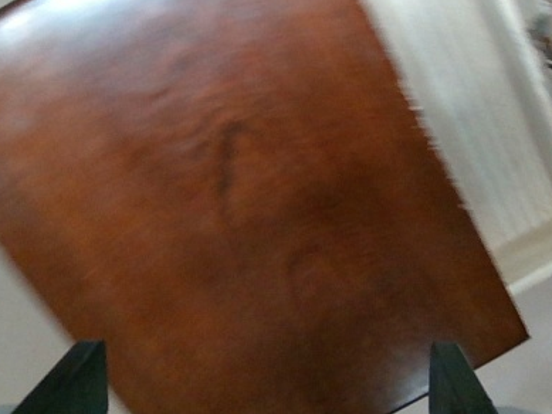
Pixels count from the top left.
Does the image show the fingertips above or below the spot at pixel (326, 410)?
Above
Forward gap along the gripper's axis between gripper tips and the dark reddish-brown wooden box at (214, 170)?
Around 0.162 meters
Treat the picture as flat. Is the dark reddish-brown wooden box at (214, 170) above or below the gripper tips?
Above
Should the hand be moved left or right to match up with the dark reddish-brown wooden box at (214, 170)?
Left
